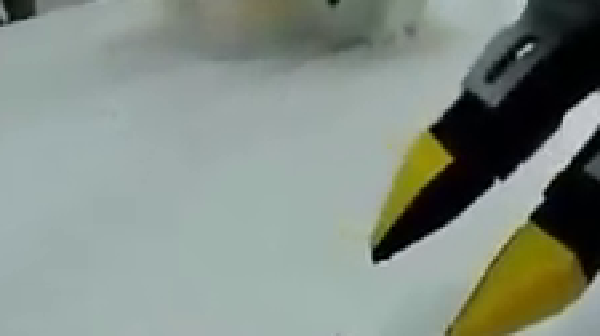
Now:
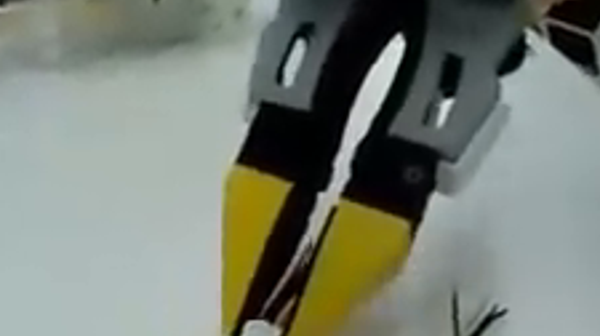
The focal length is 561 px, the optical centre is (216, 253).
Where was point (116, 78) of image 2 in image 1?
[281, 82]
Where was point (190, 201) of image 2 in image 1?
[308, 244]
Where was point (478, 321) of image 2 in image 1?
out of view
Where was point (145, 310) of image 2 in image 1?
out of view
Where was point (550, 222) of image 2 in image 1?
out of view
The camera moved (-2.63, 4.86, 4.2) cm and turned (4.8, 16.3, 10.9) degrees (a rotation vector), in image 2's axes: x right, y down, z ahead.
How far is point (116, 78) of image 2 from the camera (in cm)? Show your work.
Match in image 1: (281, 82)
Lens distortion: too large to triangulate
Depth ≈ 54.5 cm
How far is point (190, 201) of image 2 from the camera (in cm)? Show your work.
Match in image 1: (308, 244)
Lens distortion: small
Without the rotation = (308, 244) rotated by (-4.8, -16.3, -10.9) degrees = (149, 289)
Parallax in y = 289 - 201 = 88 px
Pixels from centre = 289 - 253 = 36 px
Depth = (focal length × move down - pixels from centre × move ahead) / parallax = (561 × 4.86 - 36 × 4.2) / 88 = (2726.46 - 151.2) / 88 = 2575.26 / 88 = 29.3 cm
